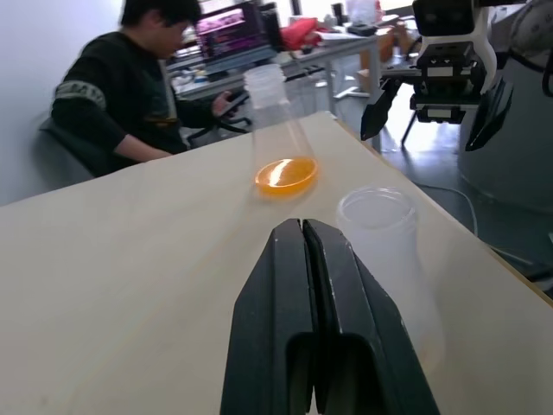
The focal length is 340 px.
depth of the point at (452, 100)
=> 11.1 inches
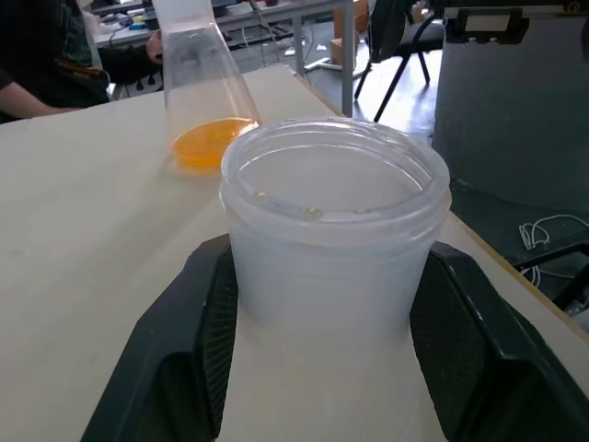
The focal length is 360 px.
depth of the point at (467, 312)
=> 2.5 inches
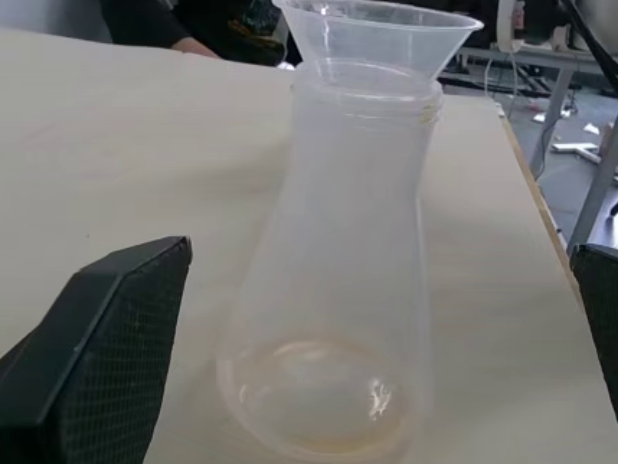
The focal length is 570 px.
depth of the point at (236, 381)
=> 8.5 inches
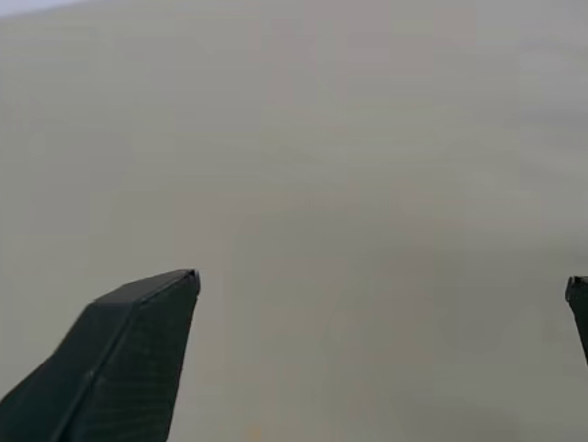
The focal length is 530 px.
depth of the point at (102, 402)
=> 2.5 inches
